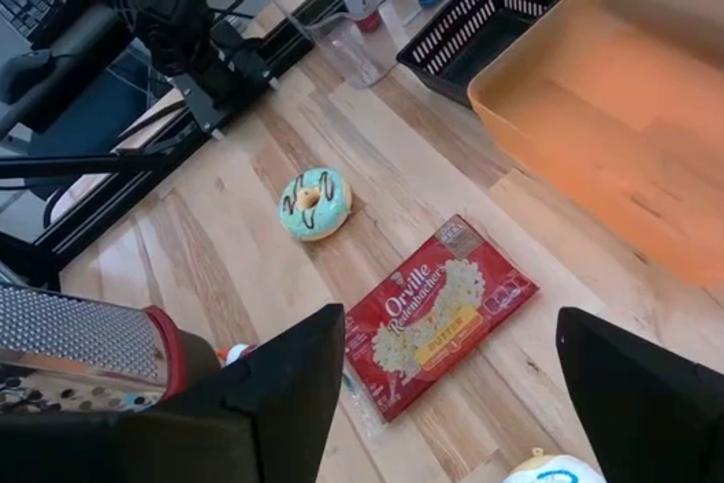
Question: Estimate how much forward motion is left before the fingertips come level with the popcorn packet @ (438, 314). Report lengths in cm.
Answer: 23.3

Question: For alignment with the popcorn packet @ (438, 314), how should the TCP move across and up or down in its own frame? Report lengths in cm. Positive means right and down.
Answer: 1.2, 12.6

